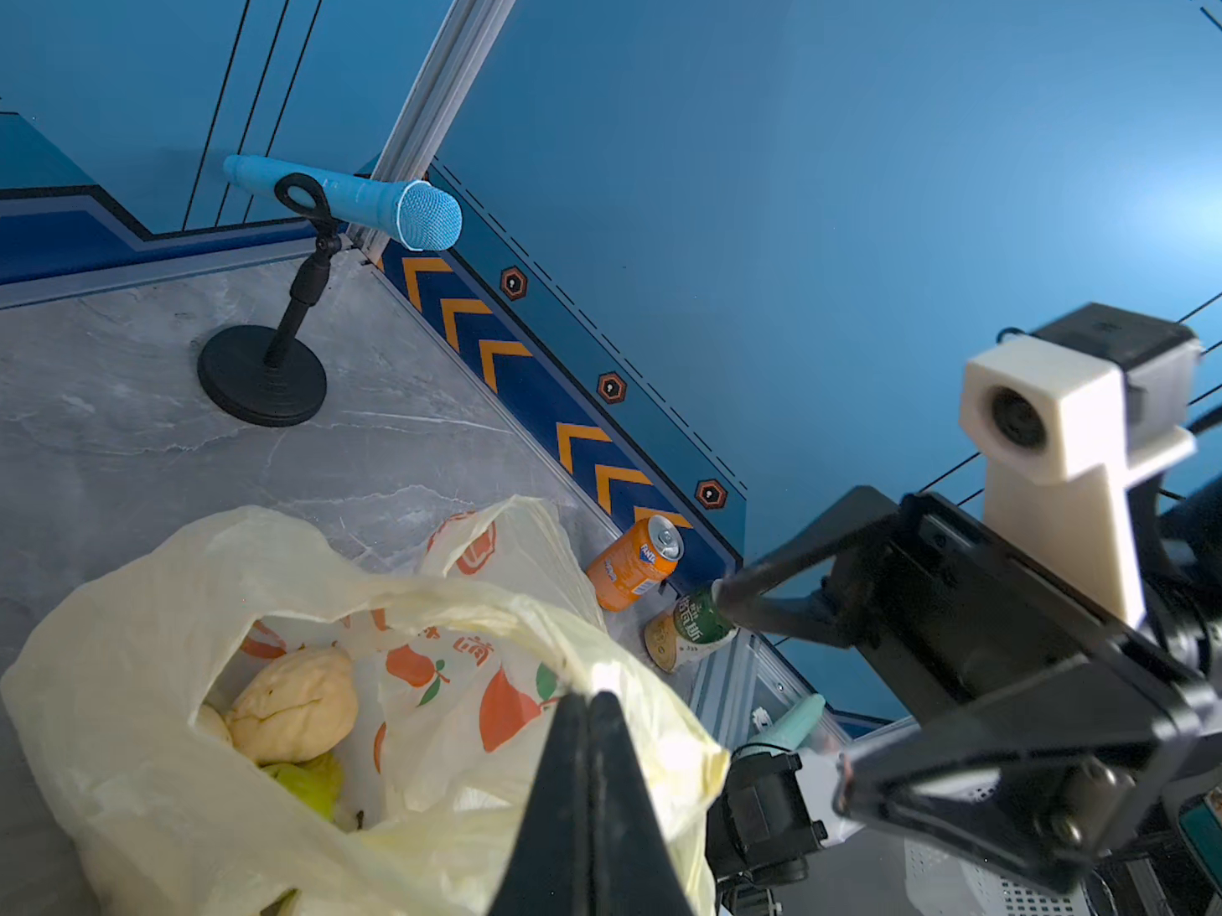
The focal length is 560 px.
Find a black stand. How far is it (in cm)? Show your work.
Pixel: (260, 373)
Edge pixels: (242, 420), (333, 217)
Span in pixels = √((333 - 242)² + (420 - 217)²) = 222 px
Actual span ≈ 20.4 cm
Distance from the camera = focal length · actual span / span in pixels = 560 · 20.4 / 222 = 51.5 cm
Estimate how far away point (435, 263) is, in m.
0.86
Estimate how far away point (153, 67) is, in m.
0.46
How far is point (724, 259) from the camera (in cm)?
70.6
